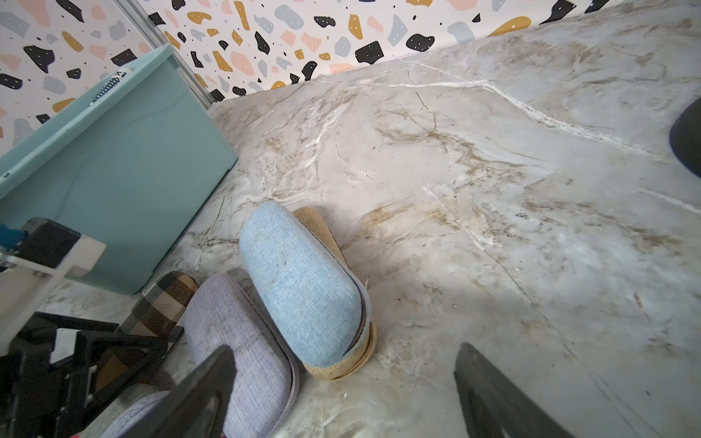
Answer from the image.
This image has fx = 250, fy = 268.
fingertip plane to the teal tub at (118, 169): 9 in
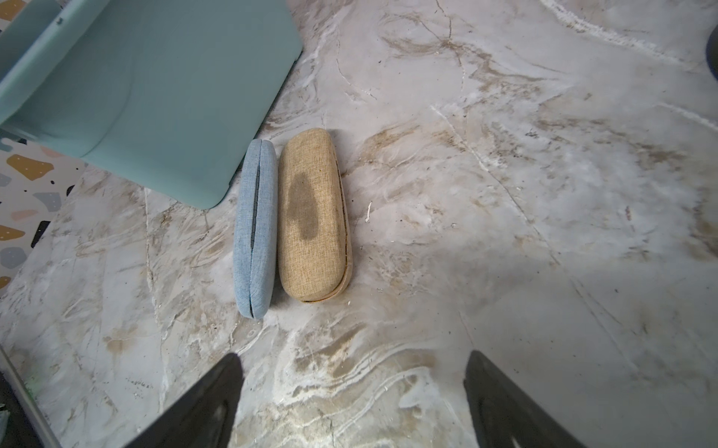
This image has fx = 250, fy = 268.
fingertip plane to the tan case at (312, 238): 4 in
